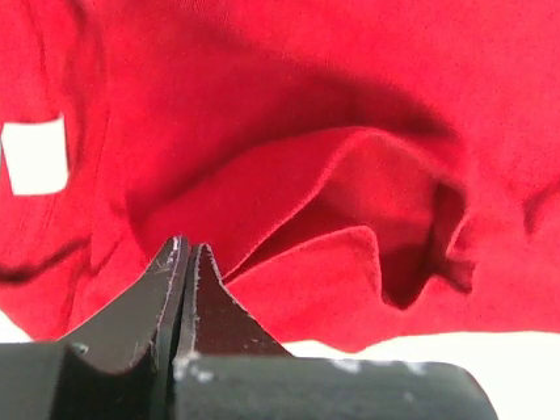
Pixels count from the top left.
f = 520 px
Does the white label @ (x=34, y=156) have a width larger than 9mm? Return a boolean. True
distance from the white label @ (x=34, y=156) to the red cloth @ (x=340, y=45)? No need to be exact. 114mm.
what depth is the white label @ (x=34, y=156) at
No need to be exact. 188mm.
